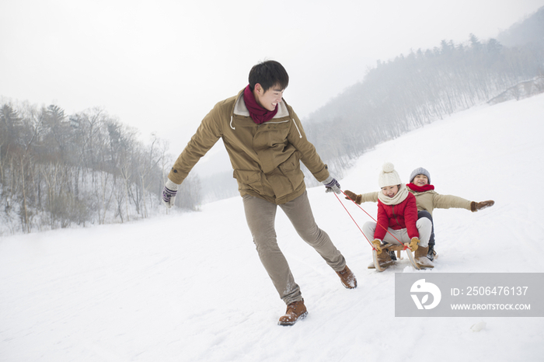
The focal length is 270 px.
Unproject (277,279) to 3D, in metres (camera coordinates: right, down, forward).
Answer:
(0.05, 0.84, 2.27)

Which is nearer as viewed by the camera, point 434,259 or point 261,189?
point 261,189

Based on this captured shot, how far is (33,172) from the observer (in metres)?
21.5

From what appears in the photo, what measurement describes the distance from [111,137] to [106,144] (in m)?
1.36

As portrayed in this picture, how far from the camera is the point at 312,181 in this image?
5034 centimetres

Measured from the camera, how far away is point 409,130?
58688 millimetres

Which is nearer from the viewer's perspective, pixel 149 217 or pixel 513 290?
pixel 513 290

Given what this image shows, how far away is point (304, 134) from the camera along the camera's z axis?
2604 millimetres

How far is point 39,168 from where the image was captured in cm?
2197

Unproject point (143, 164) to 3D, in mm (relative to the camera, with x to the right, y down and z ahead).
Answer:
(-16229, -2108, 33594)

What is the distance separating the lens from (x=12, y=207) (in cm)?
1905

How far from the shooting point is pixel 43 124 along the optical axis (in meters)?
27.4

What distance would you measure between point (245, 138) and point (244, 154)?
0.15 m

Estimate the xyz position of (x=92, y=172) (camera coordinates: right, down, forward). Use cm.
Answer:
(-1956, -98, 2908)

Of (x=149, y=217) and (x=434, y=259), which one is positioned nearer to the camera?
(x=434, y=259)

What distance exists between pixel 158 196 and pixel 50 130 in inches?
514

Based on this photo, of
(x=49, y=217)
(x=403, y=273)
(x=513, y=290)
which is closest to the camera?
(x=513, y=290)

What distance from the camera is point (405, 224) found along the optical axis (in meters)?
3.12

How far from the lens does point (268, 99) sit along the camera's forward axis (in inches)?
87.3

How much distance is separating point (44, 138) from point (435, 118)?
217 ft

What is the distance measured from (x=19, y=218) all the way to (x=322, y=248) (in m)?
24.6

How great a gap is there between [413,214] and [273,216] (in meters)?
1.67

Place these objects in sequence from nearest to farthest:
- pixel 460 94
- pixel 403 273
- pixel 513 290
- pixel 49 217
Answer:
pixel 513 290 < pixel 403 273 < pixel 49 217 < pixel 460 94
